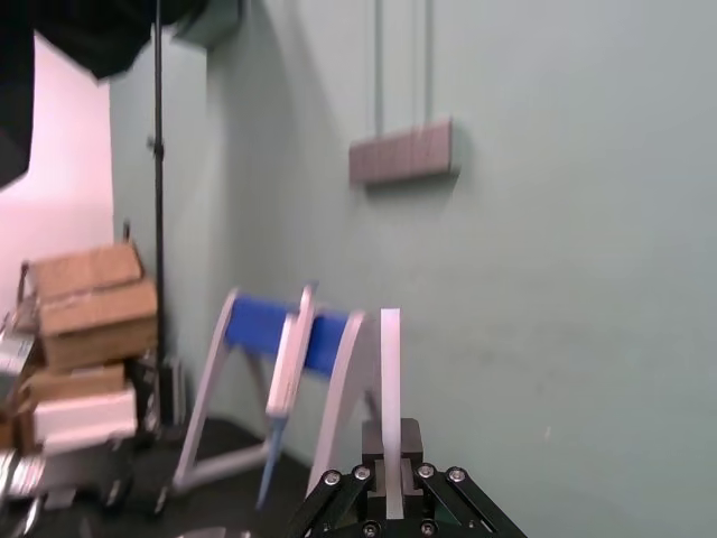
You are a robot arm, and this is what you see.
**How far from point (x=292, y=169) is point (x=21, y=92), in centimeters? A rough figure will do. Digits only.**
70

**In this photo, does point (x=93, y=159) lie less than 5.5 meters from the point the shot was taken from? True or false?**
True.

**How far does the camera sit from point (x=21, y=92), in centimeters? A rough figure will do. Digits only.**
109

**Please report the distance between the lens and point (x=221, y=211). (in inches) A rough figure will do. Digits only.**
58

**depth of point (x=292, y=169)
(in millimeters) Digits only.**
1166

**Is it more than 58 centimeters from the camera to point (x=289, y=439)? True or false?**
True.

